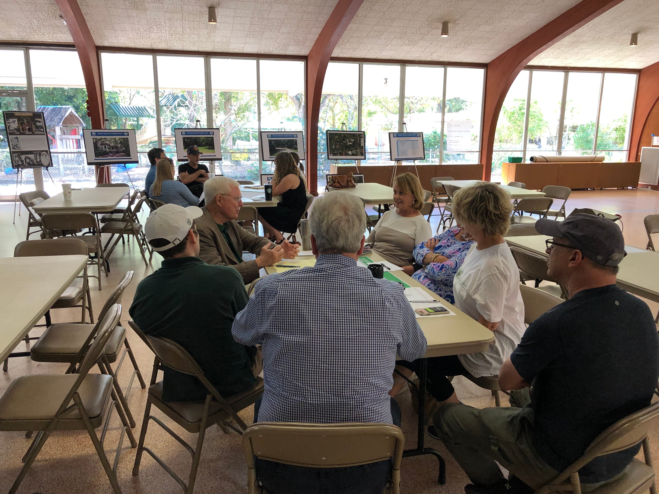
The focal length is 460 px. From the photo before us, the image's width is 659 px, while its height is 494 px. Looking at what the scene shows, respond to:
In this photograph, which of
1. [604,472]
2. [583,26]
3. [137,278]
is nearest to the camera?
[604,472]

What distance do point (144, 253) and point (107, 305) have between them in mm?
4229

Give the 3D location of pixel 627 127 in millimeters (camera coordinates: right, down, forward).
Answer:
(8669, -3478, 13352)

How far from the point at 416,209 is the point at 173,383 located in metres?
2.16

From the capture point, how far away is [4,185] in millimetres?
10172

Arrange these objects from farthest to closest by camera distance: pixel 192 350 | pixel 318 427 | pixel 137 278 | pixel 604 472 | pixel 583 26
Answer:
1. pixel 583 26
2. pixel 137 278
3. pixel 192 350
4. pixel 604 472
5. pixel 318 427

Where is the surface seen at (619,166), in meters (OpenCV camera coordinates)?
(7.80, -2.18, 12.34)

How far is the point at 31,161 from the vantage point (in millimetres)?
8461

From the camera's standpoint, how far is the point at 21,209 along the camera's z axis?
367 inches

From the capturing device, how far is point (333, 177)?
704cm

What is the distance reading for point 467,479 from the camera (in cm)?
205

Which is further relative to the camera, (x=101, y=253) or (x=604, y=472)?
(x=101, y=253)

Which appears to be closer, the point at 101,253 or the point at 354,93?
the point at 101,253

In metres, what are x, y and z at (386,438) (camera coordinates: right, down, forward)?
(0.15, 0.51, 1.21)

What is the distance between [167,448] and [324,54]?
337 inches

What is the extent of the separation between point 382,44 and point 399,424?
10.1 m

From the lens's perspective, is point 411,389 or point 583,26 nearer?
point 411,389

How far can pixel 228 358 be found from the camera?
5.83ft

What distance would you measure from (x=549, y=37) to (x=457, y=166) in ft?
11.0

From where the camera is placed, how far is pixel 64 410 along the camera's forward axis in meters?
1.74

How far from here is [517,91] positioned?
1226cm

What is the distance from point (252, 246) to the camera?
3158 millimetres

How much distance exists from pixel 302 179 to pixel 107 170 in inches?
250
